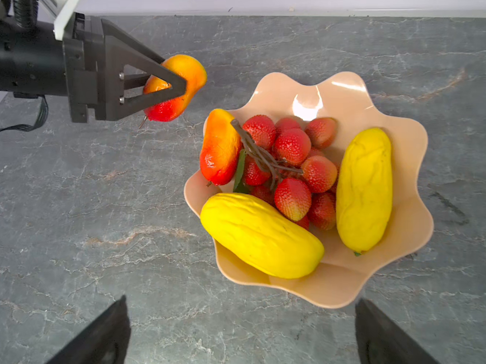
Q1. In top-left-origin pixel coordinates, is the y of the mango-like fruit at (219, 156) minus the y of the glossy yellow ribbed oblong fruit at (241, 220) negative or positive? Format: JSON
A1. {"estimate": "negative"}

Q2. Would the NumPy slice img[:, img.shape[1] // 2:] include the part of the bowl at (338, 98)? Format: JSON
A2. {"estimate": "yes"}

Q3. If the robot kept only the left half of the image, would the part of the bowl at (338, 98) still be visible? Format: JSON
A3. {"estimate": "no"}

